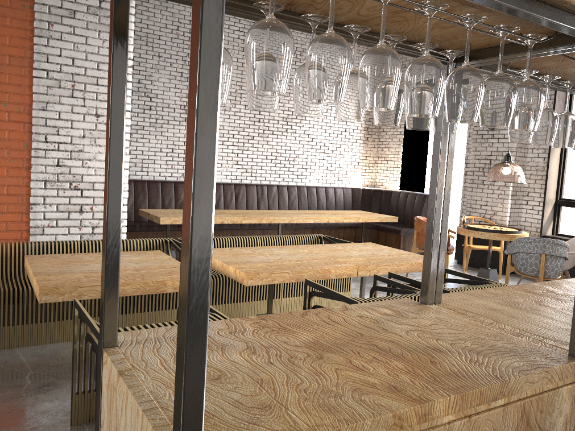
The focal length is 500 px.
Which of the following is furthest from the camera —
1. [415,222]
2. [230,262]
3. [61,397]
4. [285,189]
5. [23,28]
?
[285,189]

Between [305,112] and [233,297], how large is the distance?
3698 mm

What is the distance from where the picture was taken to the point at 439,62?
1.20 m

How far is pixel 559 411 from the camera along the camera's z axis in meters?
1.39

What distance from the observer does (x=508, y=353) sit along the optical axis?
1448 mm

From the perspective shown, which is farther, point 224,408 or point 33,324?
point 33,324

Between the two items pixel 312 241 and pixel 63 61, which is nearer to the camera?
pixel 63 61

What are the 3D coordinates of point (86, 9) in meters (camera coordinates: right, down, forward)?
(-1.79, -1.84, 4.46)

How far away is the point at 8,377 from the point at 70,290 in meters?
1.00

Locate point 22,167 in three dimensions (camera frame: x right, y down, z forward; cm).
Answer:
(-230, -42, 438)

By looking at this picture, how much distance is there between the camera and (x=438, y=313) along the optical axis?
5.94 feet

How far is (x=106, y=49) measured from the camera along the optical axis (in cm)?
459

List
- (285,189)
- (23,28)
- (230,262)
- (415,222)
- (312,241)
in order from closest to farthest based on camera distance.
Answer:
(230,262)
(23,28)
(312,241)
(415,222)
(285,189)

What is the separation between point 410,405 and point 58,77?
14.3 feet

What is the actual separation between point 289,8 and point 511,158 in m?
6.20

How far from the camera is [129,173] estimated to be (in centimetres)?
834

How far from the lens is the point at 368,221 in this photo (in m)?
8.28

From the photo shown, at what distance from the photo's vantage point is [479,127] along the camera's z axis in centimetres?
842

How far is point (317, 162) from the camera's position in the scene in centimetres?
1028

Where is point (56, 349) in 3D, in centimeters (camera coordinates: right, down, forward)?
(-178, 104, 391)

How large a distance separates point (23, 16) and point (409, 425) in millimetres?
4559

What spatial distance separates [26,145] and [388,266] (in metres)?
3.29

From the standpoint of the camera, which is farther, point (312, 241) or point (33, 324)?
point (312, 241)
